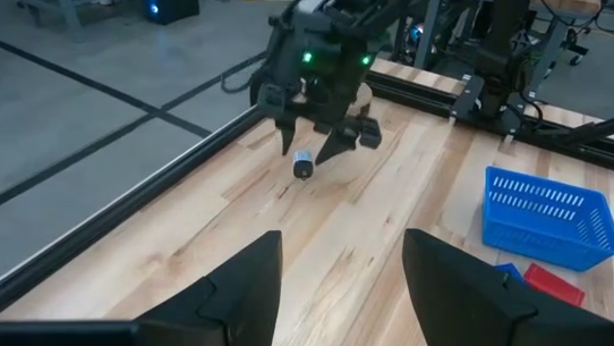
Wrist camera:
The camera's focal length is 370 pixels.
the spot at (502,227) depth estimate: 0.45 m
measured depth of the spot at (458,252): 0.09 m
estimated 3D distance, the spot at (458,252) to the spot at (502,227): 0.43 m
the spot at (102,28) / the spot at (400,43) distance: 2.80 m
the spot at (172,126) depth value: 2.29 m
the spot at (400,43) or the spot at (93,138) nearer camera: the spot at (93,138)
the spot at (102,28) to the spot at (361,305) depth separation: 3.11 m
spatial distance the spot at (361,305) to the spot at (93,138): 2.20 m
